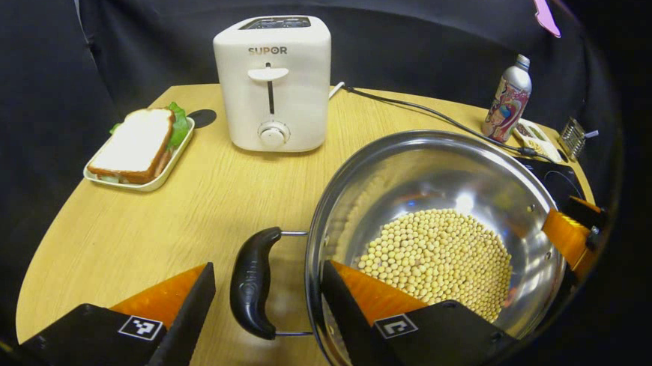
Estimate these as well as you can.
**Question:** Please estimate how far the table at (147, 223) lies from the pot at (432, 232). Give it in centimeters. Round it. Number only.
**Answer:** 29

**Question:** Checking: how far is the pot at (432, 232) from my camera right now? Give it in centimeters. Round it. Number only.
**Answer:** 22

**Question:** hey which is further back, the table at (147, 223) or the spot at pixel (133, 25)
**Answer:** spot at pixel (133, 25)

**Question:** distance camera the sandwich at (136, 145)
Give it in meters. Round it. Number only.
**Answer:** 0.21

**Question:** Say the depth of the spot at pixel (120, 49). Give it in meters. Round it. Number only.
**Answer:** 0.31

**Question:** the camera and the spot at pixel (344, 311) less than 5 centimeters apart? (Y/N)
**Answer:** N

